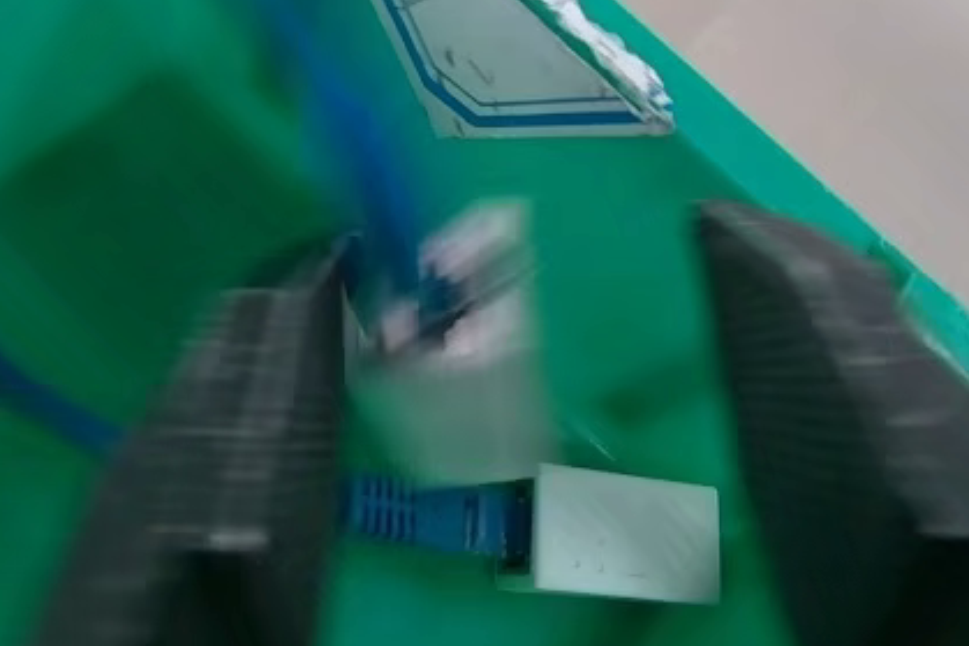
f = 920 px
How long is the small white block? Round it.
It's 3 cm long.
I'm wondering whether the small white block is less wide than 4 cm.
yep
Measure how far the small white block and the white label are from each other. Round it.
Roughly 9 cm.
